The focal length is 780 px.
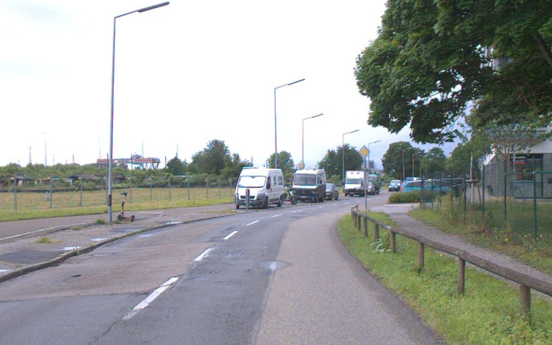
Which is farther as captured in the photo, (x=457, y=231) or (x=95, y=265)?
(x=457, y=231)

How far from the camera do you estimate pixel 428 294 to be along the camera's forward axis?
9460 mm

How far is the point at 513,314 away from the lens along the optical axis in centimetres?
774

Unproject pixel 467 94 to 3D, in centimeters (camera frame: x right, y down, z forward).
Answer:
(563, -218, 2286)

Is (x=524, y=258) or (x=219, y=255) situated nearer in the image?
(x=524, y=258)

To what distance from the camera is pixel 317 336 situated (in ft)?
24.5

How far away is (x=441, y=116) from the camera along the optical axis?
27.4 meters

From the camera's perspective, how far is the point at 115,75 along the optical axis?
1285 inches

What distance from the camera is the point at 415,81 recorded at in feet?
74.3

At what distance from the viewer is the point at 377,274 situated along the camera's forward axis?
12.8 meters

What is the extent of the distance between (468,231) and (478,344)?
47.7ft

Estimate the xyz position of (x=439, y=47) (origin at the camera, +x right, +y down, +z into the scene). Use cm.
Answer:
(430, -314, 2049)

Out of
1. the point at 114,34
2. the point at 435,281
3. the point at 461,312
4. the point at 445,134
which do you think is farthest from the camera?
the point at 114,34

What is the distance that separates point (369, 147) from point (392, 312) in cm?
2608

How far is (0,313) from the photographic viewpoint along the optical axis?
9.82 m

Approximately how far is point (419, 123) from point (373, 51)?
105 inches

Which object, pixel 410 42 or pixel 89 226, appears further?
pixel 89 226

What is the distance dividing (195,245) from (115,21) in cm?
1628

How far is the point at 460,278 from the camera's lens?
11.6 metres

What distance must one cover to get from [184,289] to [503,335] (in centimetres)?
555

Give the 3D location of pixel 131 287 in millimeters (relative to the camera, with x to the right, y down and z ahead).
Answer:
(-2193, 1655, 11816)

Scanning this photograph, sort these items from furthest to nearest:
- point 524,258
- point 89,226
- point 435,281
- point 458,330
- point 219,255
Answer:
point 89,226
point 219,255
point 524,258
point 435,281
point 458,330

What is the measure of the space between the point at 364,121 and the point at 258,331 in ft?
62.9
